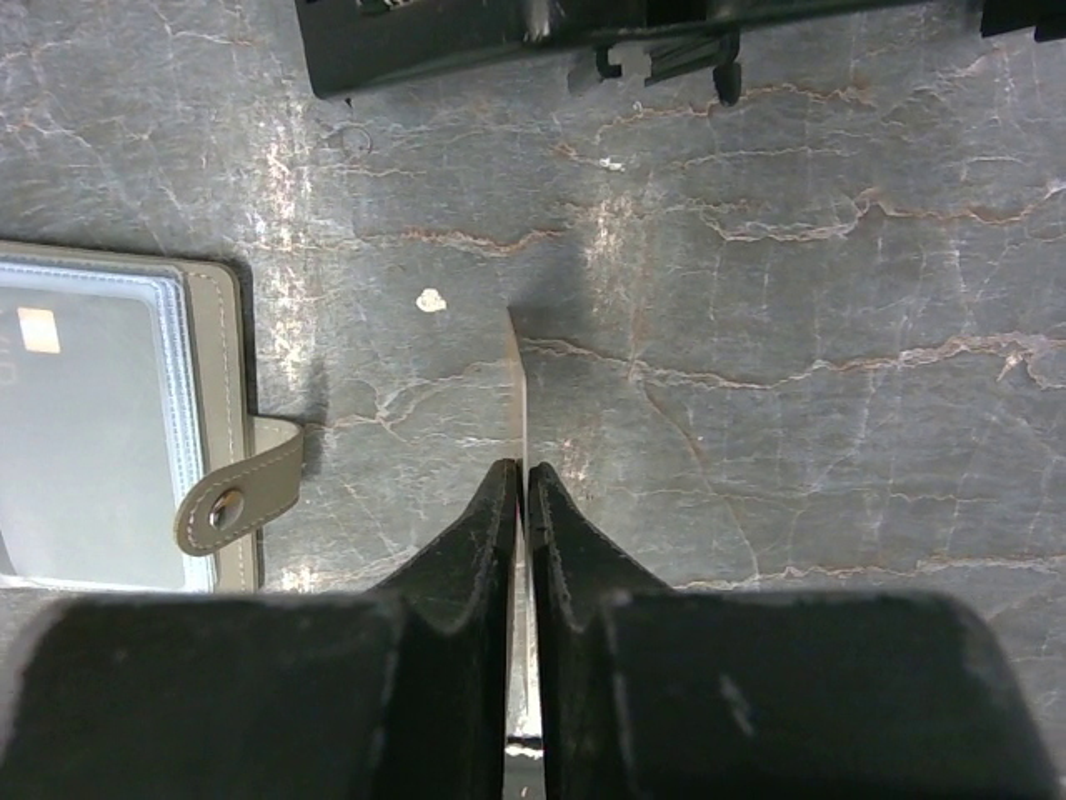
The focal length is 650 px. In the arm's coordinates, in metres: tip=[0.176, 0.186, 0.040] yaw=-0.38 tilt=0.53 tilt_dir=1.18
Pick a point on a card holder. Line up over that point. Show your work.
Card holder: pixel (142, 479)
Going straight down, the gripper lands at: (520, 426)
Offset right in the picture ~ -0.103 m
Offset up in the picture ~ -0.012 m
Picture right, in the arm's axes = (cos(yaw), sin(yaw)) = (cos(-0.38), sin(-0.38)) = (0.929, -0.371)
Picture up, in the arm's axes = (-sin(yaw), cos(yaw)) = (0.371, 0.929)
Move = offset right * picture right + offset up * picture up = -0.103 * (0.929, -0.371) + (-0.012) * (0.371, 0.929) = (-0.100, 0.027) m
New position = tip + move = (0.176, 0.186) + (-0.100, 0.027) = (0.076, 0.213) m
Length of the move = sqrt((-0.100)**2 + 0.027**2) = 0.104 m
Already lined up (within 0.02 m)? 0.104 >= 0.02, so no
